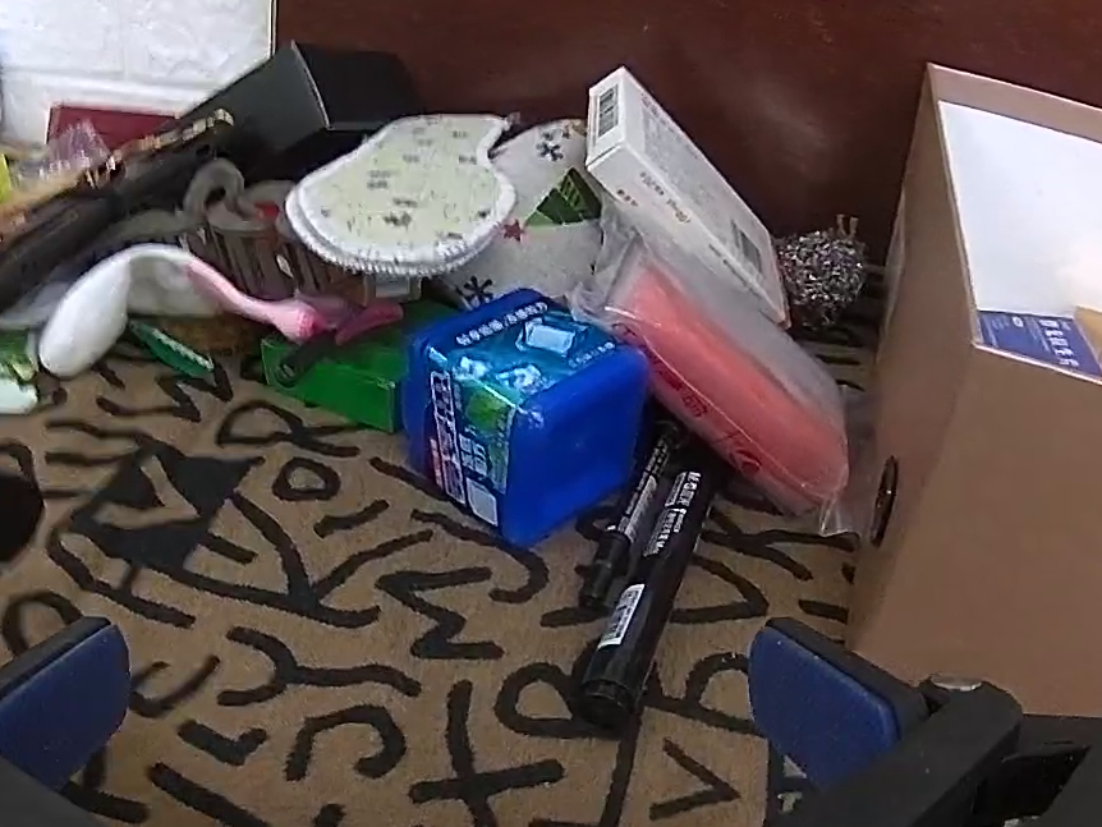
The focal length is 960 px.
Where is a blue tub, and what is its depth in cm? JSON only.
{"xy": [522, 412], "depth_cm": 26.4}
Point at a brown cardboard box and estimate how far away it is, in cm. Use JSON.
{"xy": [1097, 514], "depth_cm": 18.1}
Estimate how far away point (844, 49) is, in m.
0.39
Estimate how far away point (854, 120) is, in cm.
40.7
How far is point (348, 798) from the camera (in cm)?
21.3
